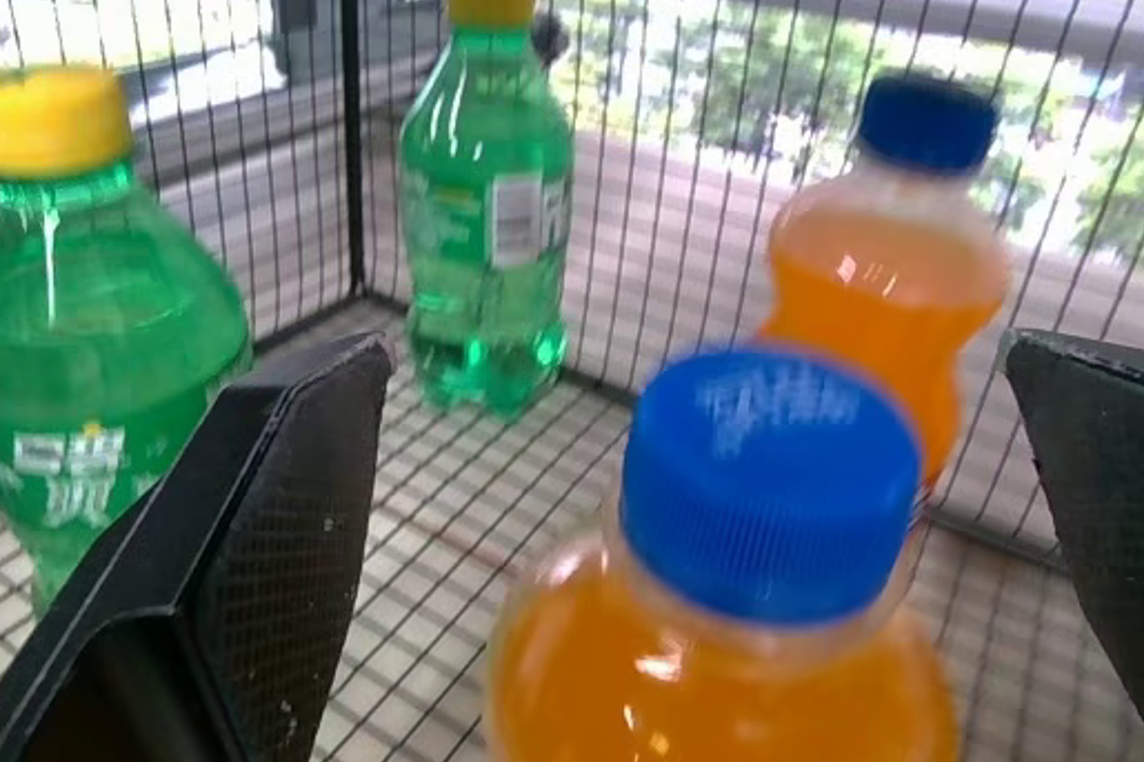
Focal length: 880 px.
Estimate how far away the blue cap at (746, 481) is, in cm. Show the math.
Physical size ≈ 3.2 cm
Opposite edges: (624, 453), (910, 519)
Size in the image = √((910 − 624)² + (519 − 453)²) = 294 px
Depth = focal length × physical size / size in the image = 880 × 3.2 / 294 = 9.6 cm
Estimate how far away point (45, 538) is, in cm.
19.4
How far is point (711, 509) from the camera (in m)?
0.089
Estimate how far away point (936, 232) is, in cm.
20.3
